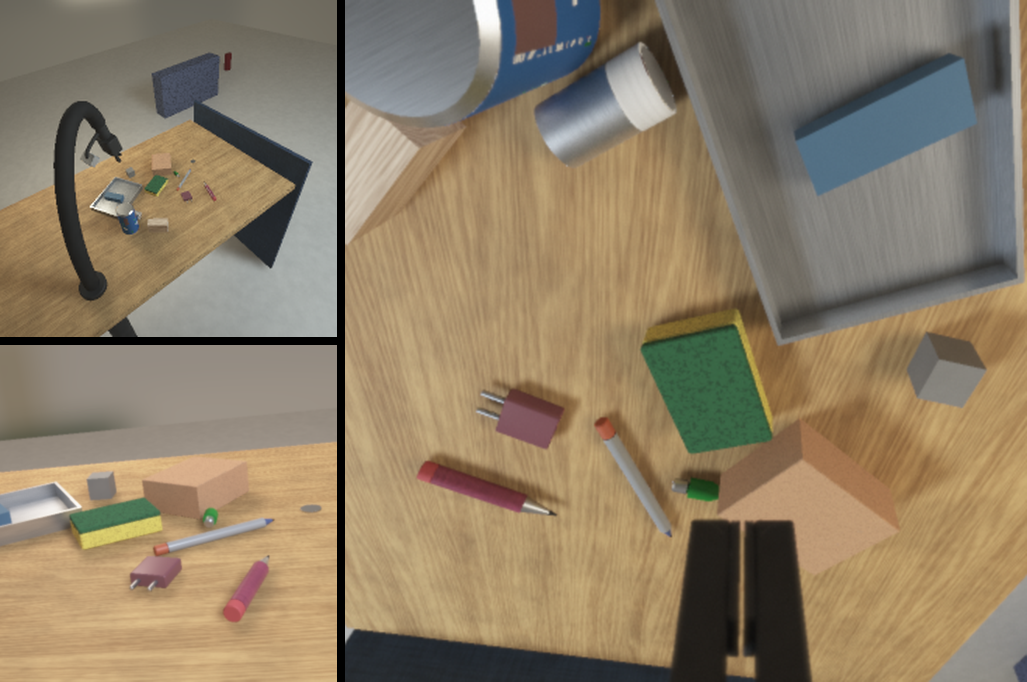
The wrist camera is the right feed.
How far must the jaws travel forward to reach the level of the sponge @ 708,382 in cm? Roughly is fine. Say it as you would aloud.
Twenty-two centimetres

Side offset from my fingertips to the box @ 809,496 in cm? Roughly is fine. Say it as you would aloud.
Right five centimetres

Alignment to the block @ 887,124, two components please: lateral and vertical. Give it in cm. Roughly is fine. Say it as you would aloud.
Right seven centimetres, up eight centimetres

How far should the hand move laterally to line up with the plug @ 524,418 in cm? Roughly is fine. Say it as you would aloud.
Left seventeen centimetres

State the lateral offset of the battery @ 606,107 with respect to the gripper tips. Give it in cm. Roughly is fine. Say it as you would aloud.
Left six centimetres

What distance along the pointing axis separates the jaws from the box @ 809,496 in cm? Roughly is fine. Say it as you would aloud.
Twenty-two centimetres

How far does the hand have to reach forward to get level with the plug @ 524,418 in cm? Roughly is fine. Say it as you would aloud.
Twenty-five centimetres

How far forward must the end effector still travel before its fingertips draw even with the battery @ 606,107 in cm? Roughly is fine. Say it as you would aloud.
Nineteen centimetres

